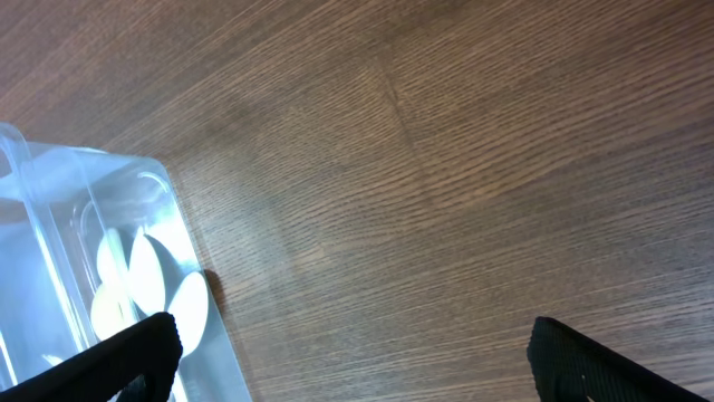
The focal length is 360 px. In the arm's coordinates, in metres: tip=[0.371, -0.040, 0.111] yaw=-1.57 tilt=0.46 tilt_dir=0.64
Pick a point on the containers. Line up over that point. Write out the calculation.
Containers: pixel (215, 360)
Where the gripper would land: (414, 247)
Offset right in the picture ≈ -0.141 m
Offset up in the picture ≈ -0.092 m
Picture right, in the arm's axes = (cos(yaw), sin(yaw)) = (cos(-1.57), sin(-1.57)) = (0.001, -1.000)
Picture up, in the arm's axes = (-sin(yaw), cos(yaw)) = (1.000, 0.001)
Move = offset right × picture right + offset up × picture up = -0.141 × (0.001, -1.000) + (-0.092) × (1.000, 0.001) = (-0.092, 0.141) m
New position = tip + move = (0.371, -0.040) + (-0.092, 0.141) = (0.279, 0.101) m
Distance to move = √((-0.092)² + 0.141²) = 0.168 m
Lined up already (within 0.02 m)? 0.168 ≥ 0.02, so no
